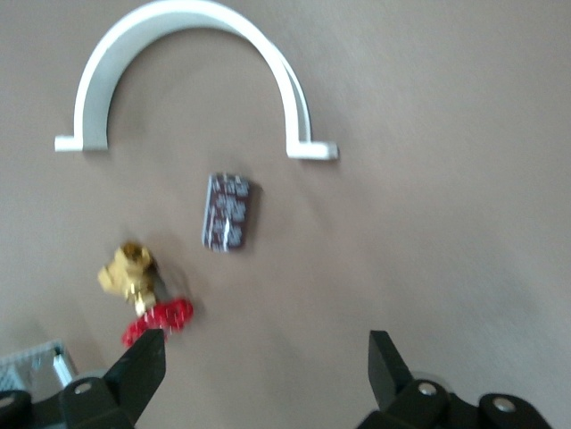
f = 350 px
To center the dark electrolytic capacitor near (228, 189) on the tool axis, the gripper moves 0.03 m to the left and 0.08 m up.
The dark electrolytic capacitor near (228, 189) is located 0.10 m from the end effector's fingertips.
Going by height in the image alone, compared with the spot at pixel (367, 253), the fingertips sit lower.
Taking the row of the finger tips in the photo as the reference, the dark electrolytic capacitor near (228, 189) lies above it.
